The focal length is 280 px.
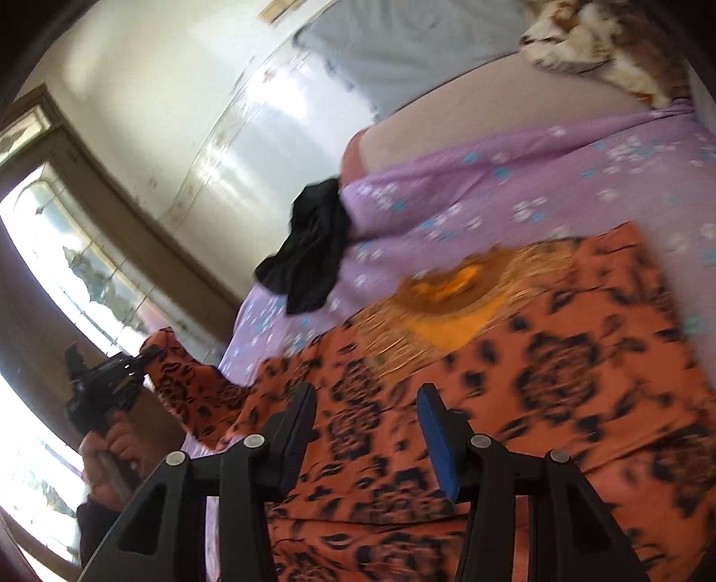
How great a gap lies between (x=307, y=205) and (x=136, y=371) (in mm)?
561

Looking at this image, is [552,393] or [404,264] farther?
[404,264]

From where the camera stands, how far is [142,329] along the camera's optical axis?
83.5 centimetres

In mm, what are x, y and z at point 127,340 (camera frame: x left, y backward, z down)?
(908, -770, 98)

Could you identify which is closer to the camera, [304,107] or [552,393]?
[552,393]

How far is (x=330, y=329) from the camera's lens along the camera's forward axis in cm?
43.3

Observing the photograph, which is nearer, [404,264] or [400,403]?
[400,403]

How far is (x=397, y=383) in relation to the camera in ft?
0.905

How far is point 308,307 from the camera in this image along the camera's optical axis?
542 millimetres

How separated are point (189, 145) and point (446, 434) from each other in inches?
46.65

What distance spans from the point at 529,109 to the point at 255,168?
2.786 feet

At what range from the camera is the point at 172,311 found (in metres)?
0.960

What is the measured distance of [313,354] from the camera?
40.7 cm

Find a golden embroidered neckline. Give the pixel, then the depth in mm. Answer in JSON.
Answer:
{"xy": [457, 291], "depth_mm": 300}

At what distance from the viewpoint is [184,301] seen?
1.015m

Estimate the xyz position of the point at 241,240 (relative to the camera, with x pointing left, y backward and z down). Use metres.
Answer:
(0.524, -1.085, -0.323)

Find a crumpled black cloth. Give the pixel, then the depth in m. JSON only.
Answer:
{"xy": [309, 255], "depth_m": 0.573}

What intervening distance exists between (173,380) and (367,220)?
0.467m

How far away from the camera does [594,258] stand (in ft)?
0.623

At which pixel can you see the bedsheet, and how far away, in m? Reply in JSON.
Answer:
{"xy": [492, 202], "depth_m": 0.368}
